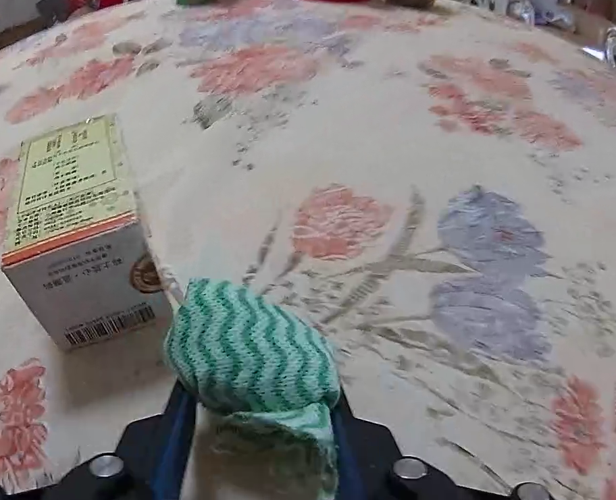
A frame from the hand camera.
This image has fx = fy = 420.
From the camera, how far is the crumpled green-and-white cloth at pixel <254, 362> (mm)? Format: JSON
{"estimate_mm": 104}
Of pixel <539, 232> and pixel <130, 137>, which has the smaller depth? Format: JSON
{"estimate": "pixel <539, 232>"}
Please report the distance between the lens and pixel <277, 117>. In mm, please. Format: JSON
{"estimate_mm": 280}
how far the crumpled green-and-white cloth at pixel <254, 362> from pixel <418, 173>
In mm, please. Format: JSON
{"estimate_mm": 170}
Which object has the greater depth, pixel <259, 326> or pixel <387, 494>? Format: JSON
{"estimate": "pixel <259, 326>"}
